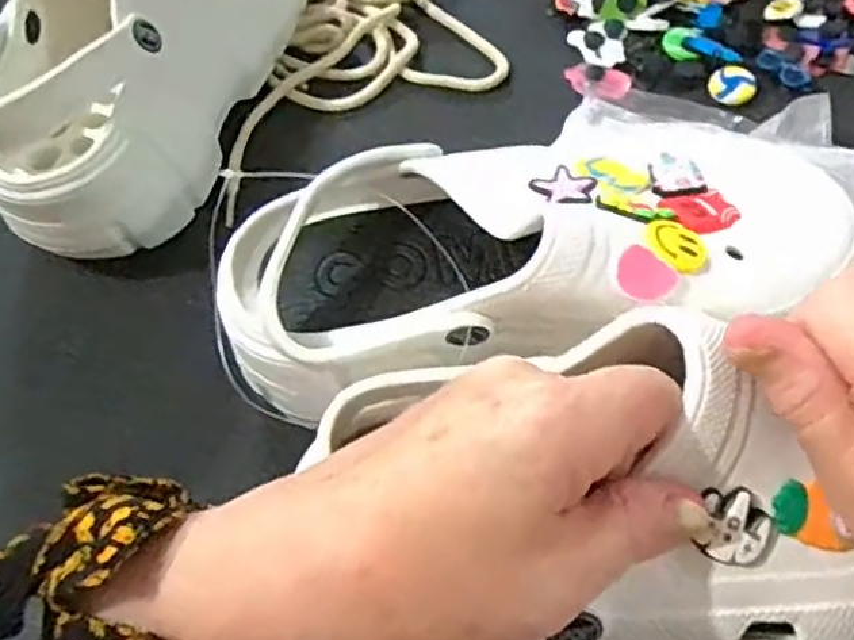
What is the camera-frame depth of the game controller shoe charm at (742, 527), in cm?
23.9
